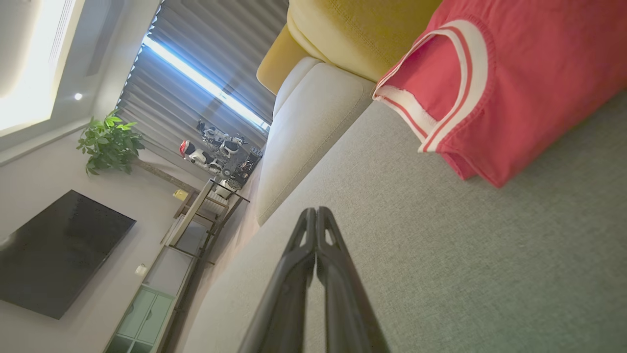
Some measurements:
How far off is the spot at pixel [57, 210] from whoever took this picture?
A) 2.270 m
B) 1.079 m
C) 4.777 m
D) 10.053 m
A
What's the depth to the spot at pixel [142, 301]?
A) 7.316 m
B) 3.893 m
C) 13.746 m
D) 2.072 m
D
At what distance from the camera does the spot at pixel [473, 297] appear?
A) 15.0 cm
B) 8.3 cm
A
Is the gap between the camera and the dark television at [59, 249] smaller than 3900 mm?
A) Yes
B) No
A
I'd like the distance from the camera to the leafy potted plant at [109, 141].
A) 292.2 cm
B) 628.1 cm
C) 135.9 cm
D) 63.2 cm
A
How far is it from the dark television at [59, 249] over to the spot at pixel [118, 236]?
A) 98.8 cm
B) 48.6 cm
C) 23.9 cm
B
